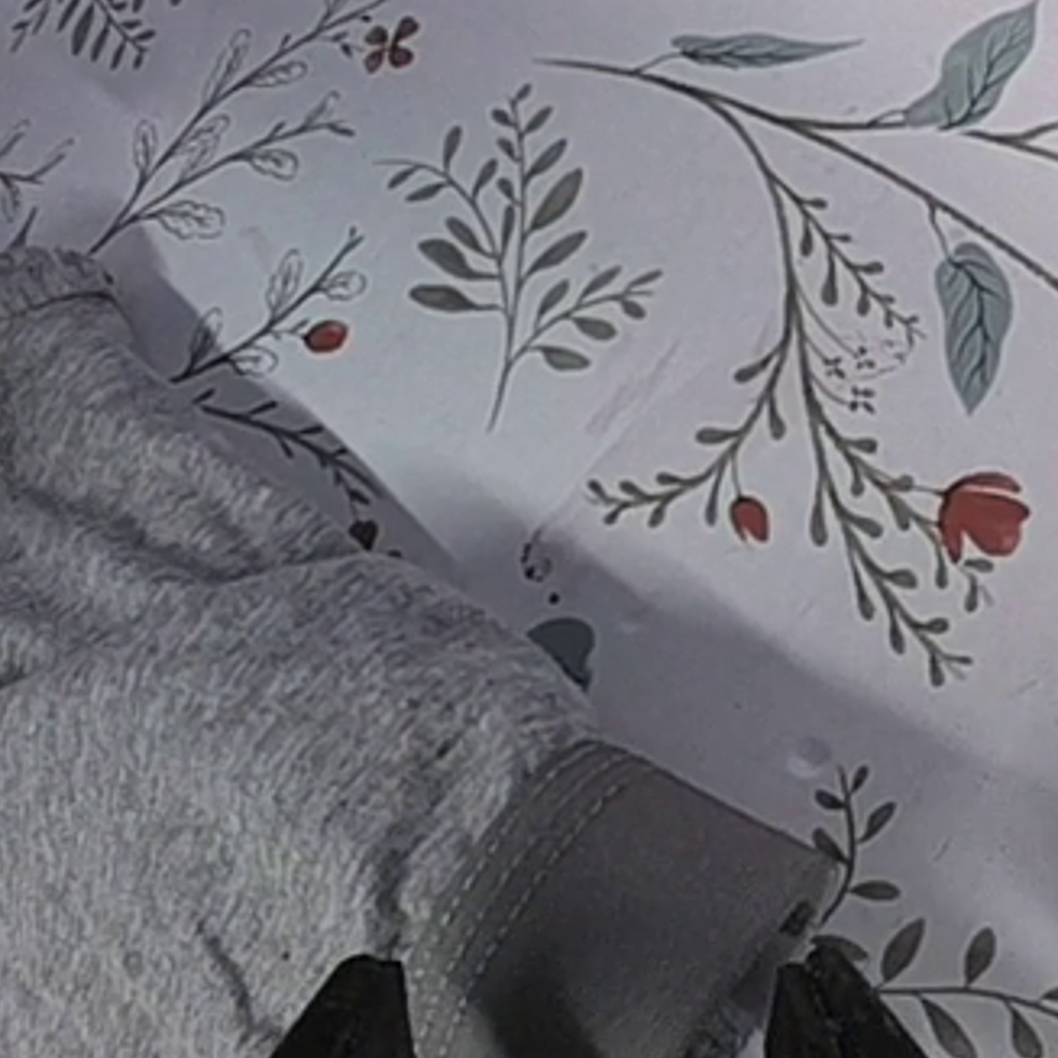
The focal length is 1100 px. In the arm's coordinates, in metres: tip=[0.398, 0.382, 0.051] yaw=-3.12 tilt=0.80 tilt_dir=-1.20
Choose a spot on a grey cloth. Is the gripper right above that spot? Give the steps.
Grey cloth: at (150, 752)
Spot straight below the gripper: (618, 983)
Gap right in the picture ≈ -0.064 m
Gap up in the picture ≈ 0.023 m
Picture right, in the arm's axes = (cos(yaw), sin(yaw)) = (cos(-3.12), sin(-3.12)) = (-1.000, -0.022)
Picture up, in the arm's axes = (-sin(yaw), cos(yaw)) = (0.022, -1.000)
Move = gap right * picture right + gap up * picture up = -0.064 * (-1.000, -0.022) + 0.023 * (0.022, -1.000) = (0.065, -0.022) m
New position = tip + move = (0.398, 0.382) + (0.065, -0.022) = (0.463, 0.360) m
Distance to move = sqrt(0.065^2 + (-0.022)^2) = 0.069 m
Lined up (within 0.02 m)? 0.069 >= 0.02, so no
